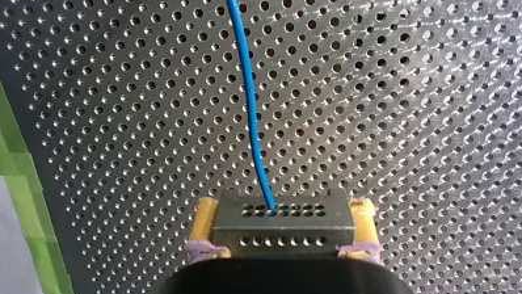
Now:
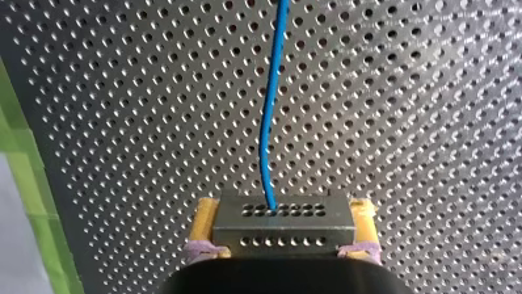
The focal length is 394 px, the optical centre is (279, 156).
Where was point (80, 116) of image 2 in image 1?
[79, 140]
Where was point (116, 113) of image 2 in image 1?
[114, 137]
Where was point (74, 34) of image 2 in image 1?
[73, 61]
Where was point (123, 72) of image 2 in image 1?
[122, 98]
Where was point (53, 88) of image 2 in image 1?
[52, 113]
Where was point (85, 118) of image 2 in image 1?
[84, 142]
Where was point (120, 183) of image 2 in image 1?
[117, 205]
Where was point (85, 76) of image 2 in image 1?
[85, 102]
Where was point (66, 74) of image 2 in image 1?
[65, 100]
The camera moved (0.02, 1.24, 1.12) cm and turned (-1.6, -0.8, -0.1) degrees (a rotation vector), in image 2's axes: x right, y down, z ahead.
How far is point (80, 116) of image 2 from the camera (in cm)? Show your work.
Same point in image 1: (79, 140)
Lens distortion: small
Without the rotation = (79, 140) rotated by (1.6, 0.8, 0.1) degrees = (86, 129)
Disparity in y = 129 - 116 = 13 px
Pixels from centre = 129 - 156 = -27 px
Depth = (focal length * move down - pixels from centre * move ahead) / disparity = (394 * 1.24 - (-27) * 1.12) / 13 = (488.56 - (-30.24)) / 13 = 518.8 / 13 = 39.9 cm
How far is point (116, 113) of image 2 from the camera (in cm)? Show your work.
Same point in image 1: (114, 137)
Lens distortion: small
Without the rotation = (114, 137) rotated by (1.6, 0.8, 0.1) degrees = (120, 126)
Disparity in y = 126 - 113 = 13 px
Pixels from centre = 126 - 156 = -30 px
Depth = (focal length * move down - pixels from centre * move ahead) / disparity = (394 * 1.24 - (-30) * 1.12) / 13 = (488.56 - (-33.6)) / 13 = 522.16 / 13 = 40.2 cm
